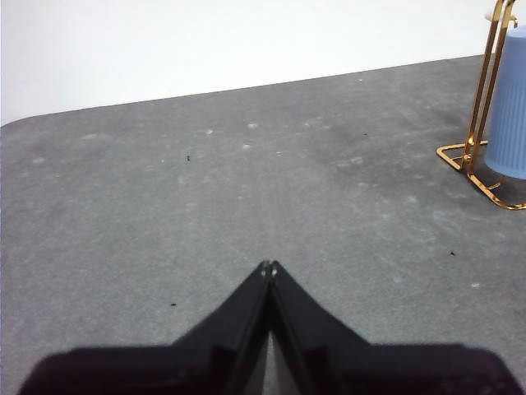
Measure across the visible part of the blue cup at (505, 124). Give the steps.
Real size ≈ 10.7 cm
Edges: (505, 42), (505, 174)
Size in pixels = 174 - 42 = 132 px
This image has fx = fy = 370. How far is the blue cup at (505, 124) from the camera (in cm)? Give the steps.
Depth = focal length · real size / size in pixels = 370 · 10.7 / 132 = 30.0 cm
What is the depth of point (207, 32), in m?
0.66
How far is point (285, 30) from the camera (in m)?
0.68
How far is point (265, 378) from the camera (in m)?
0.23
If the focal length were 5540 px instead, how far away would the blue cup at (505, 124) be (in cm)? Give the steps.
Depth = focal length · real size / size in pixels = 5540 · 10.7 / 132 = 449.1 cm
